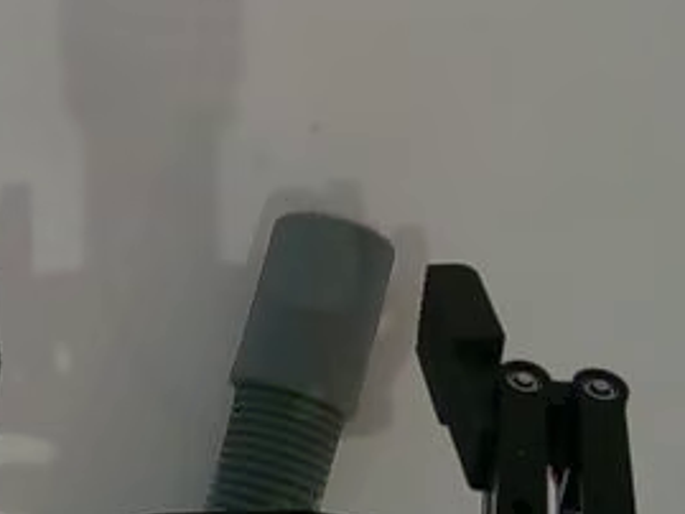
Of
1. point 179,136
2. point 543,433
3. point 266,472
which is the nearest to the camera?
point 543,433

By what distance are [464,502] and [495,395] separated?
0.306 feet

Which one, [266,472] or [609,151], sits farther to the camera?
[609,151]

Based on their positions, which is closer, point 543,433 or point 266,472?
point 543,433

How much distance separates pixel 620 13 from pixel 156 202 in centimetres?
13.3

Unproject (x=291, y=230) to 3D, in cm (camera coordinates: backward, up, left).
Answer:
(-23.1, 0.6, 1.2)

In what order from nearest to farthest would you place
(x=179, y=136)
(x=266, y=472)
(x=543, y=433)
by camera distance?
(x=543, y=433) < (x=266, y=472) < (x=179, y=136)

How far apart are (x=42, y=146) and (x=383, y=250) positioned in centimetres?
9.7

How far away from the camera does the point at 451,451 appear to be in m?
0.248

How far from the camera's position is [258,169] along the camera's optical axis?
261 millimetres

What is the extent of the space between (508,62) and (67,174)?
0.120m

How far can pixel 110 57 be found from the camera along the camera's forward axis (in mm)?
266

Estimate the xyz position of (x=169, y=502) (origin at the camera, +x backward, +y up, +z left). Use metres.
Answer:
(-0.241, -0.059, 0.042)

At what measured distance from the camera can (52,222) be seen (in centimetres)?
25.5

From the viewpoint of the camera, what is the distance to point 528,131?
0.267 m

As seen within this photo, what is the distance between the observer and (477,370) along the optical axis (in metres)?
0.166

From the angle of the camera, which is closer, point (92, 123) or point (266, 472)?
point (266, 472)

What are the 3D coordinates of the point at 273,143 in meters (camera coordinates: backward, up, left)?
(-0.263, 0.030, 0.018)

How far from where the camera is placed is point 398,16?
273mm

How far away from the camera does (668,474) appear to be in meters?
0.250

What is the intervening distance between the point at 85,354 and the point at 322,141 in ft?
0.270

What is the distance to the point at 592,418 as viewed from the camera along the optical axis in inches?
6.10

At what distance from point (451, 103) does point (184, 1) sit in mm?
78
